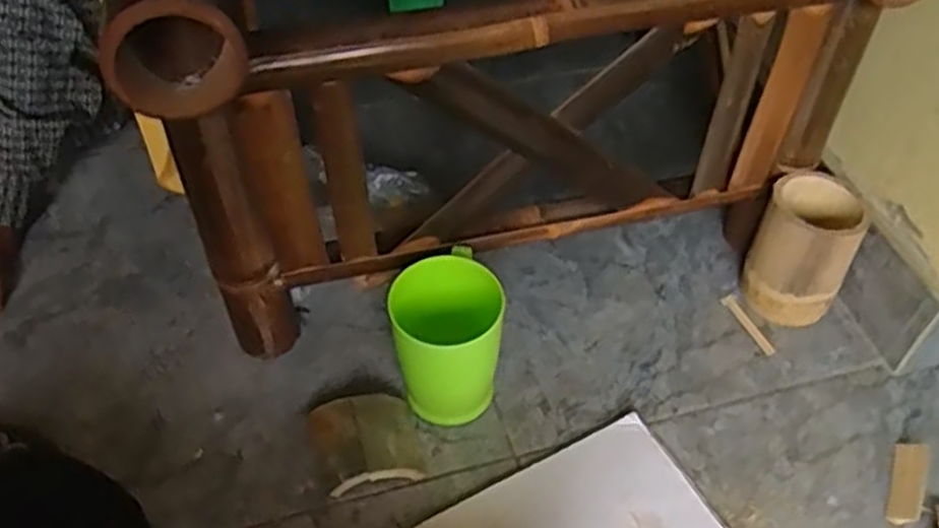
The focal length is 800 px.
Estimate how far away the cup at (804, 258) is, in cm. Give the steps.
Opposite edges: (831, 176), (773, 323)
True size ≈ 14.8 cm
Size in the image = √((831 - 773)² + (323 - 176)²) = 158 px
Distance = focal length × true size / size in the image = 800 × 14.8 / 158 = 74.9 cm
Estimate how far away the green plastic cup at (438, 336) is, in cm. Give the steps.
Opposite edges: (456, 247), (456, 426)
True size ≈ 14.9 cm
Size in the image = 426 - 247 = 179 px
Distance = focal length × true size / size in the image = 800 × 14.9 / 179 = 66.6 cm
